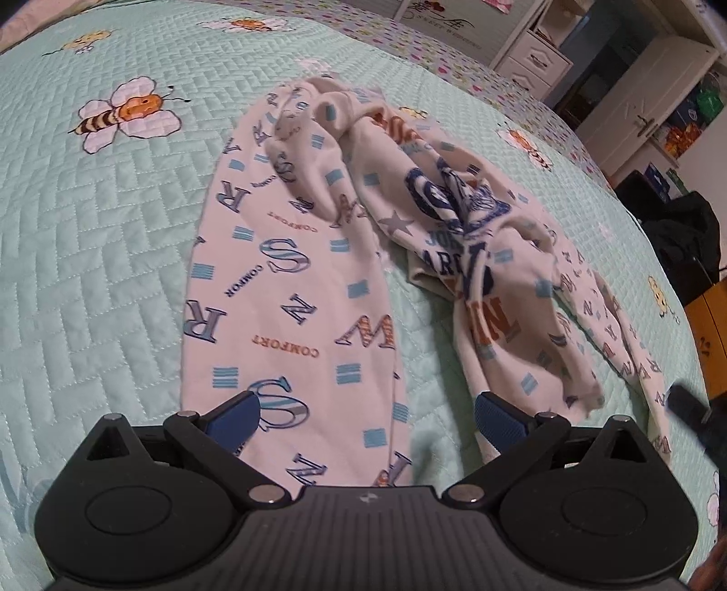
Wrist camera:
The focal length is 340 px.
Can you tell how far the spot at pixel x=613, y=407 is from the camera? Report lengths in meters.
Its depth is about 0.263 meters.

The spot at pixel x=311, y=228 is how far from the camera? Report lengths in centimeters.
Around 21.8 centimeters.

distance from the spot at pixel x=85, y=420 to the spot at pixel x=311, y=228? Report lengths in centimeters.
Roughly 17.7 centimeters in a straight line.

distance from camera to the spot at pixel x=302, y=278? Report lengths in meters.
It's roughly 0.196 meters from the lens.

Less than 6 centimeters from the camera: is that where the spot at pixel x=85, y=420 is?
No.

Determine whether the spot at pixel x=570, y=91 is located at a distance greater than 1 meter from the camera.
Yes.

